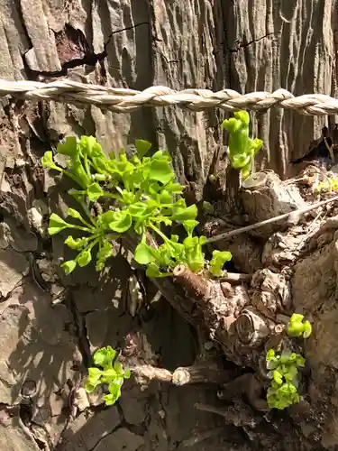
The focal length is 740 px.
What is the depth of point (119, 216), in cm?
42.7
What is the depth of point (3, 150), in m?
0.453
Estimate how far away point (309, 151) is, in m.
0.557
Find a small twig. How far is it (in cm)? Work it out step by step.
Pixel: (235, 278)
Edge pixels: (218, 279), (251, 277)
Span in the image = √((251 − 218)² + (279 − 277)²) = 33 px
Actual span ≈ 2.2 cm
Distance from the camera = focal length × actual span / span in the image = 740 × 2.2 / 33 = 49.3 cm
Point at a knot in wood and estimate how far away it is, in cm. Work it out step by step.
Pixel: (251, 328)
Edge pixels: (243, 310), (259, 345)
Span in the image = √((259 − 243)² + (345 − 310)²) = 38 px
Actual span ≈ 2.2 cm
Distance from the camera = focal length × actual span / span in the image = 740 × 2.2 / 38 = 42.8 cm
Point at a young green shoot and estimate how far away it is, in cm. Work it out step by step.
Pixel: (127, 208)
Edge pixels: (46, 152), (221, 271)
Span in the image = √((221 − 46)² + (271 − 152)²) = 212 px
Actual span ≈ 12.8 cm
Distance from the camera = focal length × actual span / span in the image = 740 × 12.8 / 212 = 44.7 cm
